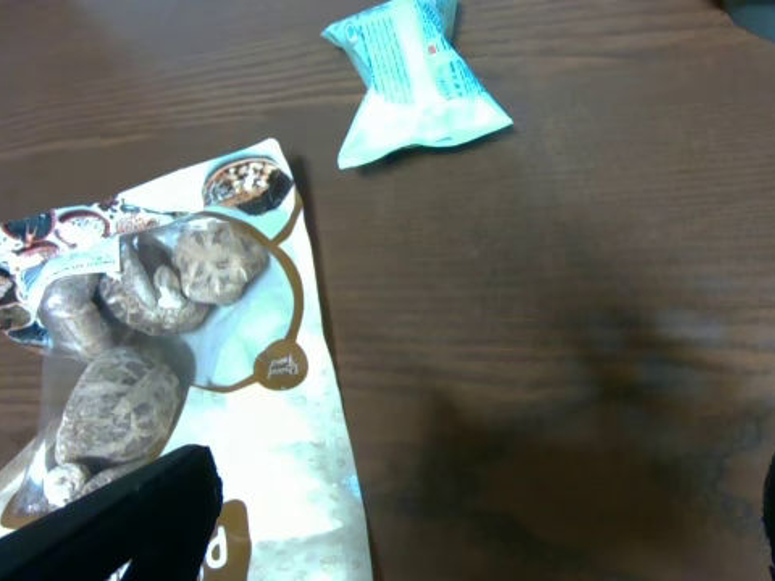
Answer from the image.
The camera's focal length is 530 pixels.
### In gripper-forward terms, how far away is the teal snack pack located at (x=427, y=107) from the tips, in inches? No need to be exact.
8 inches

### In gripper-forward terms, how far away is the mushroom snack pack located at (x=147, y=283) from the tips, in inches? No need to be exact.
5 inches

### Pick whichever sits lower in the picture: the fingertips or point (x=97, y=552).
point (x=97, y=552)

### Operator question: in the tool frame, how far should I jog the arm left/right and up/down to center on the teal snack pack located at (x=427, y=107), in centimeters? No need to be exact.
2 centimeters to the left, 4 centimeters up

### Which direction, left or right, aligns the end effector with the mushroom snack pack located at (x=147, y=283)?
left

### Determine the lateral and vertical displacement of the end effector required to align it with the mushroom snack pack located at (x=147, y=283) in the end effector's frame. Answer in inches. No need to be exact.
5 inches to the left, 1 inch down

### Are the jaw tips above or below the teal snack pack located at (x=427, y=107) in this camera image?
below

